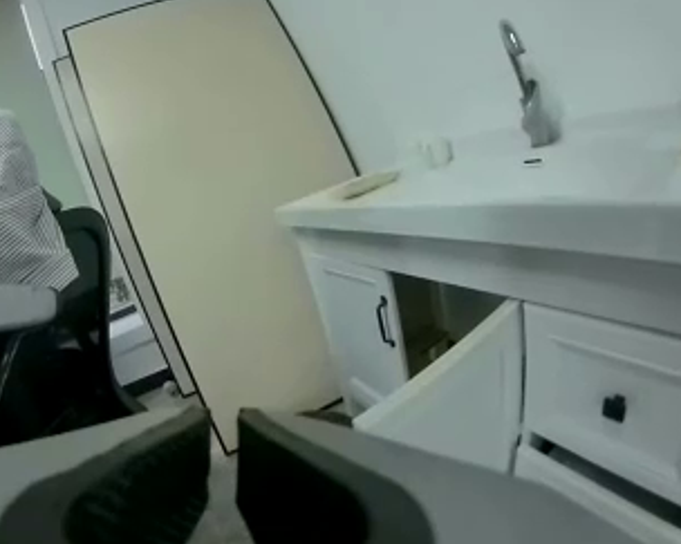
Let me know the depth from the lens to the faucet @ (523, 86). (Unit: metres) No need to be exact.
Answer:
0.65 metres
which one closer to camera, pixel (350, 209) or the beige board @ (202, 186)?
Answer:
pixel (350, 209)
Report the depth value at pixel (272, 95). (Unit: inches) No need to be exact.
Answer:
47 inches
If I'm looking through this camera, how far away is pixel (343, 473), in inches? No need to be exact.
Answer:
3 inches
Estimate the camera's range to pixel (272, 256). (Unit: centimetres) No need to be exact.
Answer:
119 centimetres
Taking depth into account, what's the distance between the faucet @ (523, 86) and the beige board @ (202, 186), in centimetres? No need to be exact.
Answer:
97 centimetres
